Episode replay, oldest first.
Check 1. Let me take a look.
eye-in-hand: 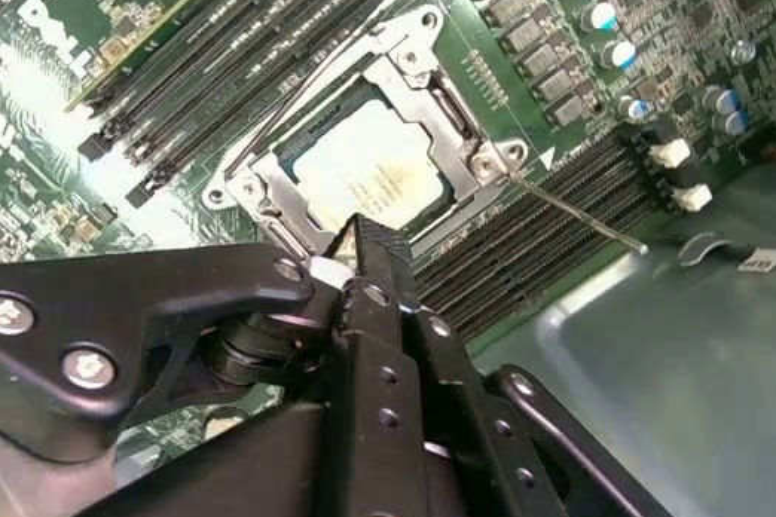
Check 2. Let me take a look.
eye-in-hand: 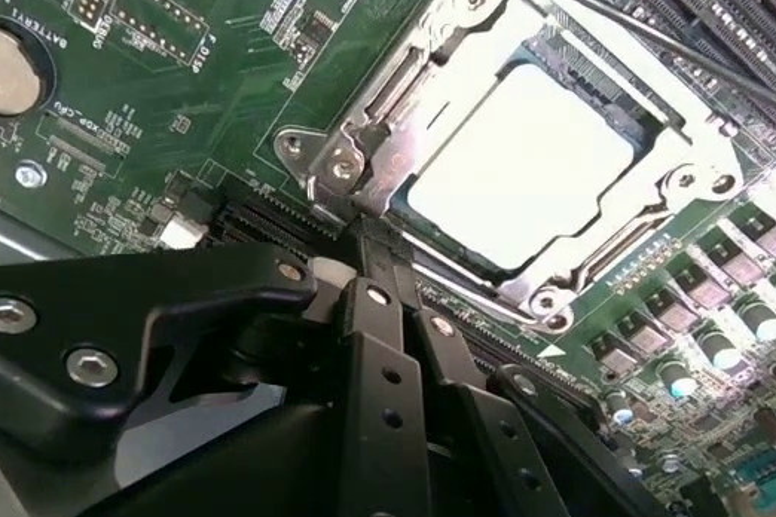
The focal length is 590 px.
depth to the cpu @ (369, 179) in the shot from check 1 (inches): 8.2
